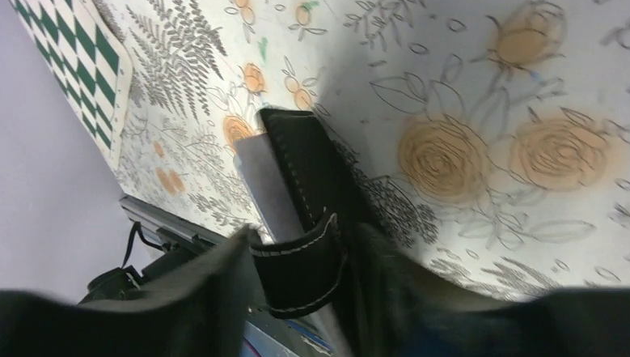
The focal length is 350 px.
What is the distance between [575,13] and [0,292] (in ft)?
0.433

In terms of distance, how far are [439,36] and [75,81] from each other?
0.514 m

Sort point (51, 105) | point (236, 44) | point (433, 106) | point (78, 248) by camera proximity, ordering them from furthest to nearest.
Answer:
point (78, 248) → point (51, 105) → point (236, 44) → point (433, 106)

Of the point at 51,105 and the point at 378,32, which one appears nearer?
the point at 378,32

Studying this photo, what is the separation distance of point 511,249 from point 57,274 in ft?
2.512

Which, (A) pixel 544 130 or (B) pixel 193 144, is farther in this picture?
(B) pixel 193 144

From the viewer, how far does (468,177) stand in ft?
0.467

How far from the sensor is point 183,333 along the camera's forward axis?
0.205 ft

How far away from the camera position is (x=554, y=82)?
0.351 ft

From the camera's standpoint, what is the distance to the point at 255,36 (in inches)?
7.33

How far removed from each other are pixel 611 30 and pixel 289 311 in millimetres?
124

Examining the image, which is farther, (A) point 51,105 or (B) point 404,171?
(A) point 51,105

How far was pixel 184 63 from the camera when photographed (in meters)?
0.249

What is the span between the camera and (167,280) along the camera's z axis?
85 mm

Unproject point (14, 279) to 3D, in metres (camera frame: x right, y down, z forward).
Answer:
(-0.529, 0.178, 0.592)

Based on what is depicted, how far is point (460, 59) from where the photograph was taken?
0.401 ft

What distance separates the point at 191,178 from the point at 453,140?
0.925ft

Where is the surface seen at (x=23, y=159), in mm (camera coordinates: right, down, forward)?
(-502, -34, 586)

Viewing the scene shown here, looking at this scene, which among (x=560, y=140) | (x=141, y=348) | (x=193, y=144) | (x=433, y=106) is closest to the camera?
(x=141, y=348)

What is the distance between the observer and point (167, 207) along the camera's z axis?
1.554 ft

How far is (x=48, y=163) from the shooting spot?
611mm

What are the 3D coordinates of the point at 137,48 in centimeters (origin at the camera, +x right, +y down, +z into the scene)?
(-14.9, -10.9, 29.0)

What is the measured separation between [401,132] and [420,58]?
0.107 feet
